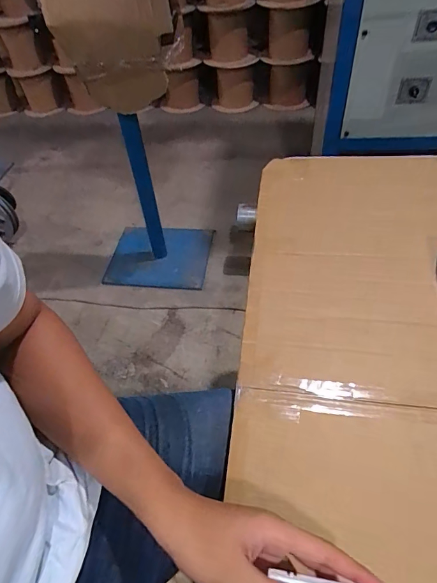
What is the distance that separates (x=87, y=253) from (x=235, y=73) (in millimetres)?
1577

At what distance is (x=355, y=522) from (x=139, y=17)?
1170mm

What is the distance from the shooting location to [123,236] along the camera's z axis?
6.011ft

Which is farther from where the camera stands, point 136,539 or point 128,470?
point 136,539

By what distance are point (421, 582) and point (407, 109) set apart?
135.4 cm

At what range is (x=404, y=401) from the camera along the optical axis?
51.3 centimetres

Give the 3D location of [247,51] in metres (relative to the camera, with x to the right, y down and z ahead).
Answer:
(0.177, -1.492, 2.443)

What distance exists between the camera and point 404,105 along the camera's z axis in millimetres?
1324

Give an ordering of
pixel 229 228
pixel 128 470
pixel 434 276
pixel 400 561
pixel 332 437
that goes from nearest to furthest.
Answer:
pixel 128 470, pixel 400 561, pixel 332 437, pixel 434 276, pixel 229 228

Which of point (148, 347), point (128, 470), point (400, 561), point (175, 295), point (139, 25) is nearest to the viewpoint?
point (128, 470)

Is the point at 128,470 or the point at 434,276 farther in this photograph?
the point at 434,276

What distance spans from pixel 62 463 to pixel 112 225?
161.8 centimetres

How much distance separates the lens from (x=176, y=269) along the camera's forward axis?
170.3cm

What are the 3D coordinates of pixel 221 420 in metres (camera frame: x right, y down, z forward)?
(0.003, 0.168, 0.512)

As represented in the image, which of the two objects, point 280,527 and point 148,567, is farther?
point 148,567

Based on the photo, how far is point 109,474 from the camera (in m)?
0.358

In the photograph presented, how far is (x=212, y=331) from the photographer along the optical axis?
4.860 ft

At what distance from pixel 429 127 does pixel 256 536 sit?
1.438m

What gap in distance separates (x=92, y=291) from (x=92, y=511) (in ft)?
4.406

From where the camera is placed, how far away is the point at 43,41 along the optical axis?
7.579 feet

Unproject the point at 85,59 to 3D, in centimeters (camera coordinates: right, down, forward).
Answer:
(-37.0, -64.2, 106.5)

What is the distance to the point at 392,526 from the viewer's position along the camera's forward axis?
422 mm

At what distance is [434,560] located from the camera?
1.313 ft
